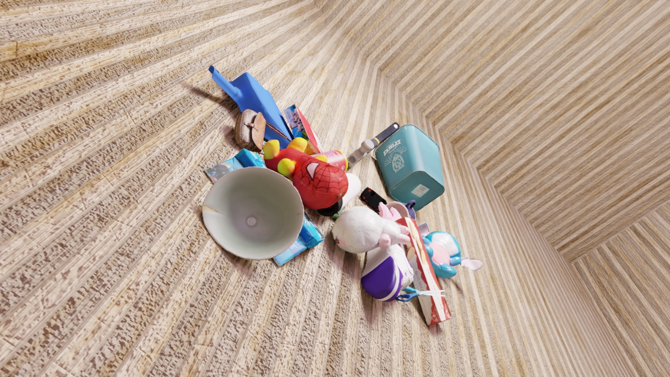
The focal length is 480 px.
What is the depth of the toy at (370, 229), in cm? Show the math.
Edges: (333, 238), (407, 227)
Real size across the line of sight: about 17.2 cm
Apparent size = sqrt((407 - 333)^2 + (238 - 227)^2) = 75 px
Distance from the camera = focal length * real size / apparent size = 480 * 17.2 / 75 = 110.1 cm
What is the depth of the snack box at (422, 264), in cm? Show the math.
Edges: (402, 217), (439, 322)
Real size across the line of sight: about 28.5 cm
Apparent size = sqrt((439 - 402)^2 + (322 - 217)^2) = 111 px
Distance from the camera = focal length * real size / apparent size = 480 * 28.5 / 111 = 123.2 cm
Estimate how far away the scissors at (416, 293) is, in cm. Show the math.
Edges: (395, 298), (444, 291)
Real size across the line of sight: about 11.6 cm
Apparent size = sqrt((444 - 395)^2 + (298 - 291)^2) = 49 px
Distance from the camera = focal length * real size / apparent size = 480 * 11.6 / 49 = 113.6 cm
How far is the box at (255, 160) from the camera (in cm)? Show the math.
Edges: (227, 159), (300, 252)
Real size across the line of sight: about 23.8 cm
Apparent size = sqrt((300 - 227)^2 + (252 - 159)^2) = 118 px
Distance from the camera = focal length * real size / apparent size = 480 * 23.8 / 118 = 96.8 cm
